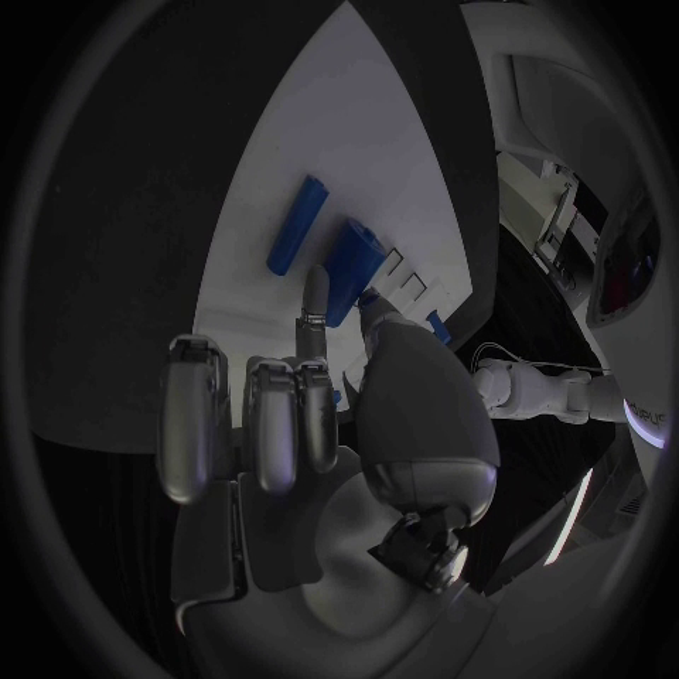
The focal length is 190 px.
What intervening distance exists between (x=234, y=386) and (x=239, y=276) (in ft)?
0.374

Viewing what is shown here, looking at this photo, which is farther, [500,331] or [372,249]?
[500,331]

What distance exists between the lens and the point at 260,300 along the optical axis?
0.452ft

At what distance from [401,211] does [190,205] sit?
146 millimetres

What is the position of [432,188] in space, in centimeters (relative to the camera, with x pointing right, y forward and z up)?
(8.3, 13.1, 10.3)

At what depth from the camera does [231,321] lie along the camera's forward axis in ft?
0.444

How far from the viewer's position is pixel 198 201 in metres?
0.075

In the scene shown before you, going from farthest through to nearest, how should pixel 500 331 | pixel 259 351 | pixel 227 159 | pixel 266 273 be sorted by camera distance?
pixel 500 331 → pixel 259 351 → pixel 266 273 → pixel 227 159

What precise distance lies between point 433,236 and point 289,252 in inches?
5.94

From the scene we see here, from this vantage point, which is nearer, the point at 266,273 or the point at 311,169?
the point at 311,169

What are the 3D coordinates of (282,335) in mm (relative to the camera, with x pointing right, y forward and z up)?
(-48, 169, 2)

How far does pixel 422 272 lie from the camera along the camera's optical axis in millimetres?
204

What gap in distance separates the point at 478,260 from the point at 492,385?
9.38 inches

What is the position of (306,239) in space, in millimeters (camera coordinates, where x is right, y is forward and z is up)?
(-20, 121, 54)

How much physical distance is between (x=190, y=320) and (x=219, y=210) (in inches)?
2.84

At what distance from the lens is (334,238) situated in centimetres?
13.0

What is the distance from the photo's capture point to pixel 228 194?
80 mm

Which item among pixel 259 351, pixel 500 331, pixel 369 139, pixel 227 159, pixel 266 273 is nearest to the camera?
pixel 227 159

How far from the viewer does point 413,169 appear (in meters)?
0.113

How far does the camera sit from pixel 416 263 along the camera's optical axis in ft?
0.622

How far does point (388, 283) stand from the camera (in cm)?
17.2

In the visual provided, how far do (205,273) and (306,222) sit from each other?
0.227ft

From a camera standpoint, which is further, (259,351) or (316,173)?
(259,351)
